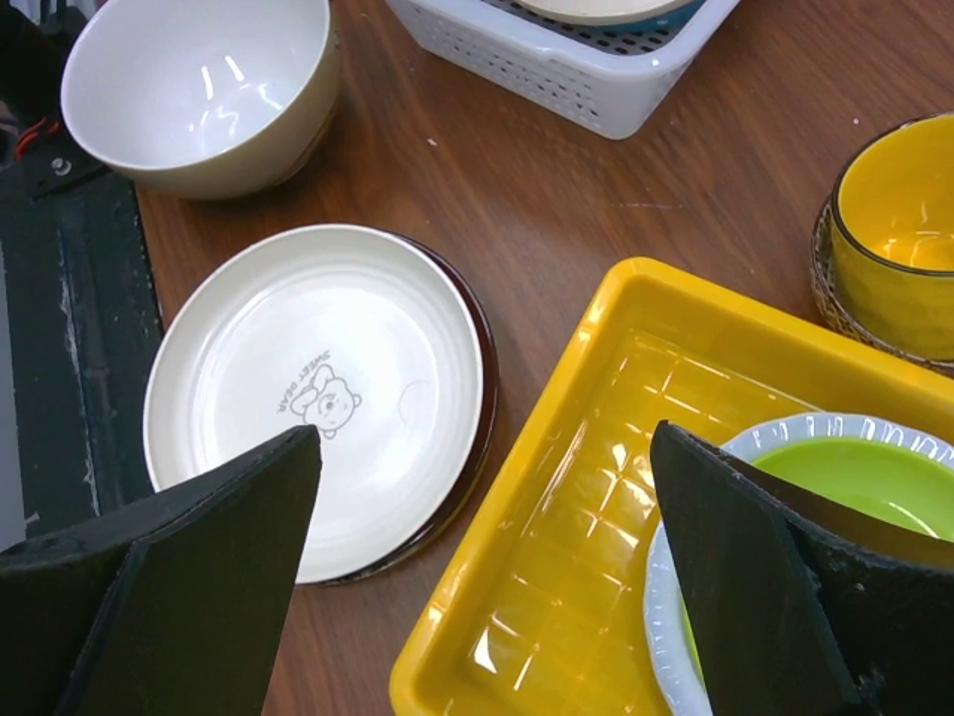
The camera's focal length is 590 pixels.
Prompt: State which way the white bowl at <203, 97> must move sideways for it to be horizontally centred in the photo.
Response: Right.

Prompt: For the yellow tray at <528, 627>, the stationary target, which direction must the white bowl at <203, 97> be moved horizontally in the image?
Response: Right.

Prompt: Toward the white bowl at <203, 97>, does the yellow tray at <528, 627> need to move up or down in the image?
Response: Up.

